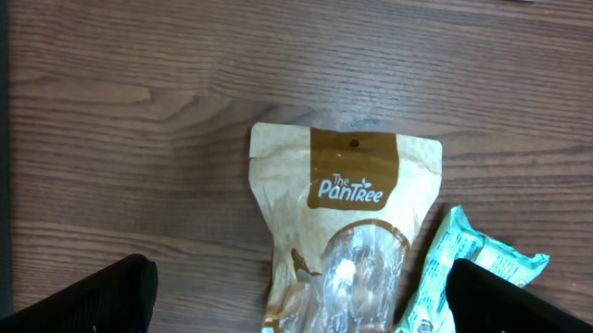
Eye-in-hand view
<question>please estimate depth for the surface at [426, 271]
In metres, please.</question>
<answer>0.245 m</answer>
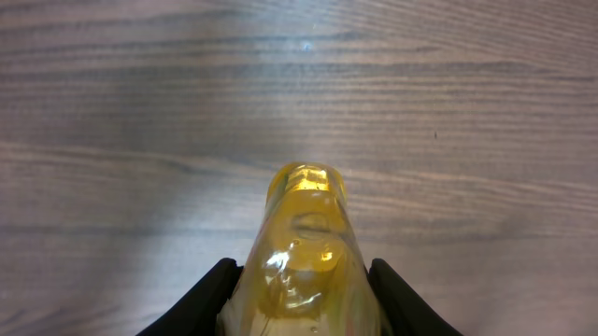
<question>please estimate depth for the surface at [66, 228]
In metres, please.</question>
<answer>0.261 m</answer>
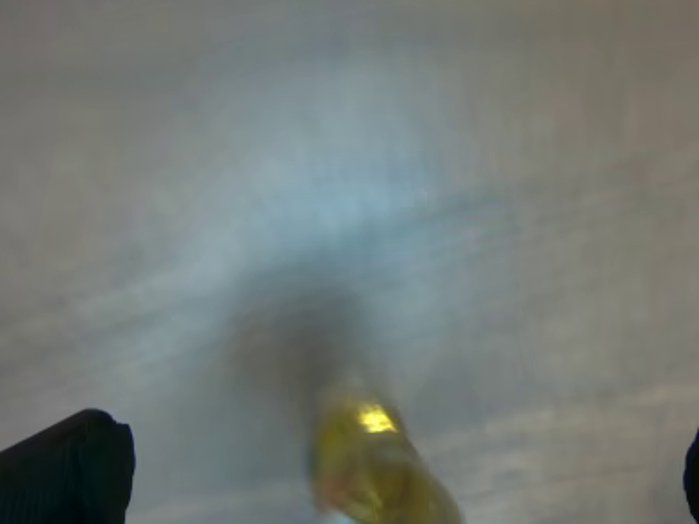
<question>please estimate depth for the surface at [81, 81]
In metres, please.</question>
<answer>0.292 m</answer>
